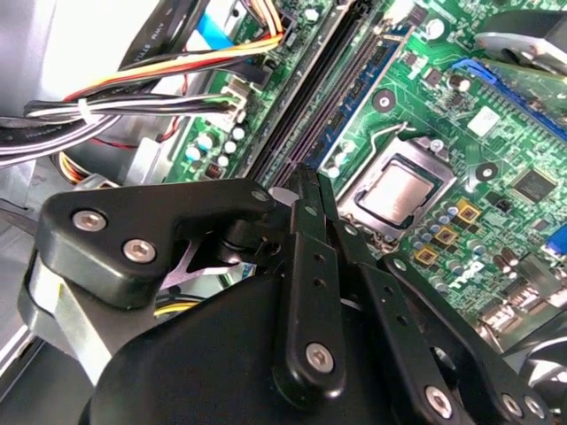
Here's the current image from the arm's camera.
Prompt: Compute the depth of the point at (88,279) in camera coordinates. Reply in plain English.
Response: The camera is 7.1 cm from the point at (88,279).

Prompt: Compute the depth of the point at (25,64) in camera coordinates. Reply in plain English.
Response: The camera is 19.2 cm from the point at (25,64).

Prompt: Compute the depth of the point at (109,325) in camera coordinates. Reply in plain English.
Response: The camera is 6.9 cm from the point at (109,325).

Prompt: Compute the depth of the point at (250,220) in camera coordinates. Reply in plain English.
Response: The camera is 11.3 cm from the point at (250,220).

